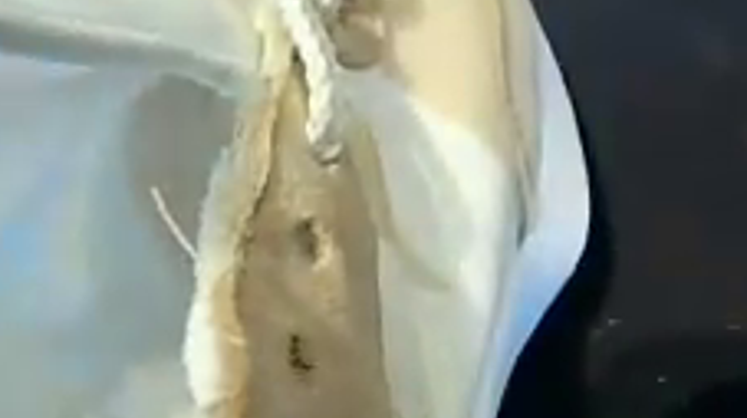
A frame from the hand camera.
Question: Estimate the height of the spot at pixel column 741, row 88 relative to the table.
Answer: 0.0 in.

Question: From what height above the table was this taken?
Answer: 7.4 in.

